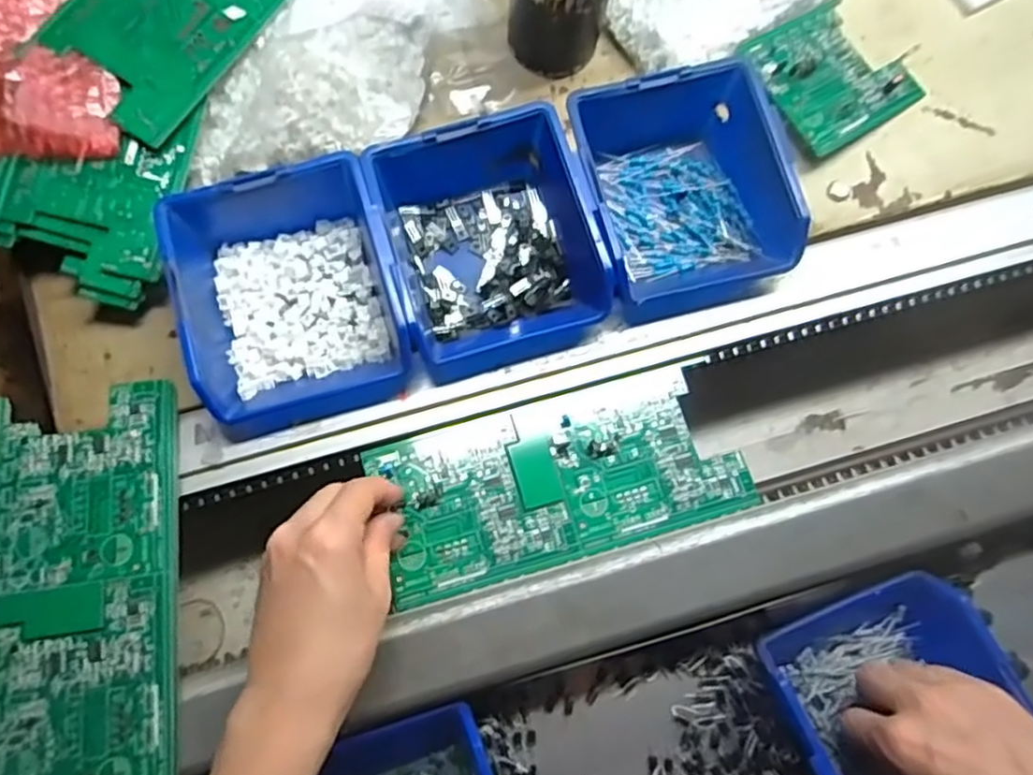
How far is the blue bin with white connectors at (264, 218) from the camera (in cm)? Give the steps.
Endpoints: (247, 175), (317, 419)
Real span ≈ 14.9 cm
Apparent span = √((317 − 247)² + (419 − 175)²) = 254 px
Focal length ≈ 700 px
Distance from the camera = focal length × real span ÷ apparent span = 700 × 14.9 ÷ 254 = 41.1 cm
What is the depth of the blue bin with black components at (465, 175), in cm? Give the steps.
Endpoints: (449, 124), (526, 361)
Real span ≈ 15.0 cm
Apparent span = √((526 − 449)² + (361 − 124)²) = 249 px
Distance from the camera = focal length × real span ÷ apparent span = 700 × 15.0 ÷ 249 = 42.2 cm
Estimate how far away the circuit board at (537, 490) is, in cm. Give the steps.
Endpoints: (392, 566), (747, 464)
Real span ≈ 22.0 cm
Apparent span = √((747 − 392)² + (566 − 464)²) = 369 px
Distance from the camera = focal length × real span ÷ apparent span = 700 × 22.0 ÷ 369 = 41.7 cm
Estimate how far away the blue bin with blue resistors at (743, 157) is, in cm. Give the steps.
Endpoints: (663, 72), (727, 302)
Real span ≈ 14.8 cm
Apparent span = √((727 − 663)² + (302 − 72)²) = 239 px
Distance from the camera = focal length × real span ÷ apparent span = 700 × 14.8 ÷ 239 = 43.3 cm
